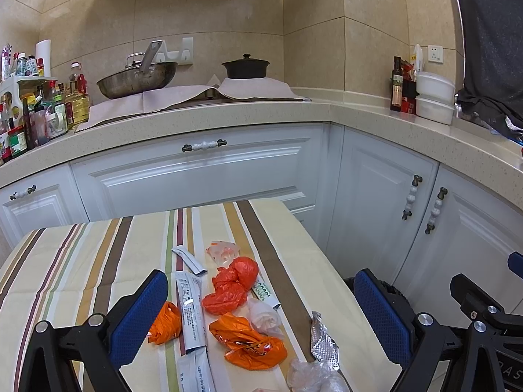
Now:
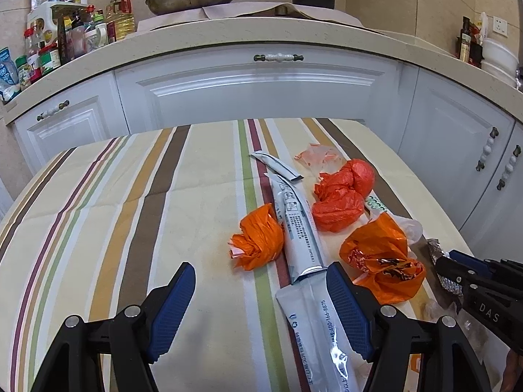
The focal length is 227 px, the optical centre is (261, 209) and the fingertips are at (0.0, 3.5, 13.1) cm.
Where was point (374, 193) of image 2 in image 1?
[267, 278]
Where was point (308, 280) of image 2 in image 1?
[194, 352]
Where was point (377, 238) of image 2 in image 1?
[225, 330]
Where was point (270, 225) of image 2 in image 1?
[167, 316]
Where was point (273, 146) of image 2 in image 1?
[192, 240]
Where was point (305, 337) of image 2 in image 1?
[186, 388]
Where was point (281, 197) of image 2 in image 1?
[181, 293]
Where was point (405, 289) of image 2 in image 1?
[265, 360]
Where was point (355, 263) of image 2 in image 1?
[223, 343]
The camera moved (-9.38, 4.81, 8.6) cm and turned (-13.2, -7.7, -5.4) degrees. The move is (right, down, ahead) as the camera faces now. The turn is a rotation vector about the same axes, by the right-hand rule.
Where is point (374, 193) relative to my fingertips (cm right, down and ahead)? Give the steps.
Match in image 1: (267, 278)
Lens distortion: too large to triangulate
Depth ≈ 26.1 cm
Right of the camera ≈ 14.3 cm
Down from the camera ≈ -1.9 cm
From the fingertips = (right, down, depth) − fingertips = (14.3, -1.9, 26.1) − (0.0, 3.5, 13.1) = (14.3, -5.4, 13.0) cm
Between the fingers? no
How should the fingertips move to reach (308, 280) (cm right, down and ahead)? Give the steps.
Match in image 1: (194, 352)
Lens distortion: too large to triangulate
Depth ≈ 16.7 cm
Right of the camera ≈ 3.6 cm
Down from the camera ≈ 5.5 cm
From the fingertips = (right, down, depth) − fingertips = (3.6, 5.5, 16.7) − (0.0, 3.5, 13.1) = (3.6, 2.0, 3.6) cm
Between the fingers? no
